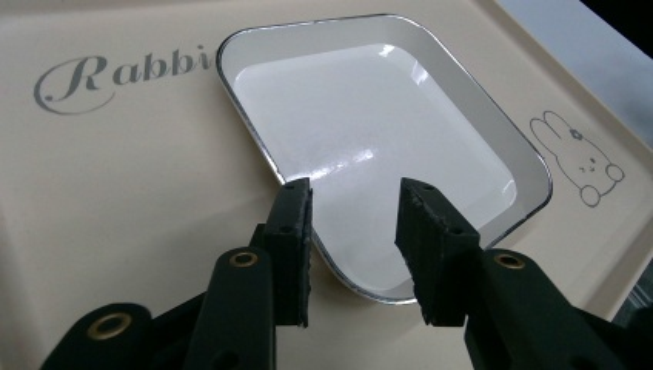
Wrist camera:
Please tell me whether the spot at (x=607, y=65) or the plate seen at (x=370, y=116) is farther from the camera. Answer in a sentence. Of the spot at (x=607, y=65) and the plate seen at (x=370, y=116), the one farther from the camera is the spot at (x=607, y=65).
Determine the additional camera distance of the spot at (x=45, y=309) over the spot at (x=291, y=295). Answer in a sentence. The depth gap between the spot at (x=291, y=295) and the farther spot at (x=45, y=309) is 3 centimetres.
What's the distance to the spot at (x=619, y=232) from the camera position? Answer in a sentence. The estimated depth of the spot at (x=619, y=232) from the camera is 21 centimetres.
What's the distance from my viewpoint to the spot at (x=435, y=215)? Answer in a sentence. The camera is separated from the spot at (x=435, y=215) by 8 centimetres.
